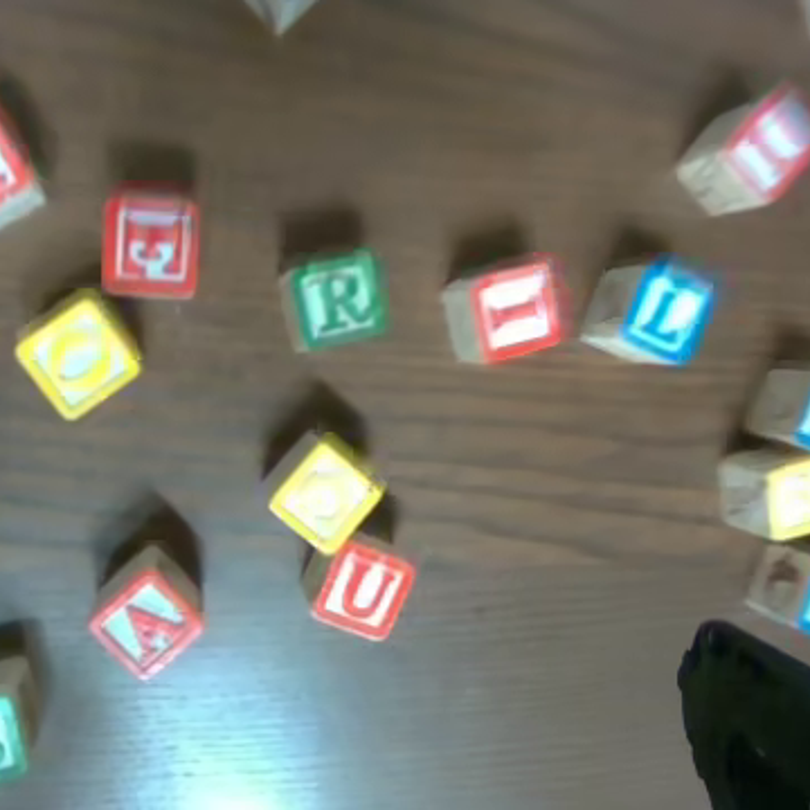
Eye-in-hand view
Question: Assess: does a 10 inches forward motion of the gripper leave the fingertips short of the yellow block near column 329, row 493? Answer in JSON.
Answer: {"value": false}

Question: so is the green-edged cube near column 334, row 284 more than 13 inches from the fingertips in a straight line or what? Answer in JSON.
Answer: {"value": false}

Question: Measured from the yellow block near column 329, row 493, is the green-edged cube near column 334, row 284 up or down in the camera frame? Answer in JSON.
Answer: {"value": "up"}

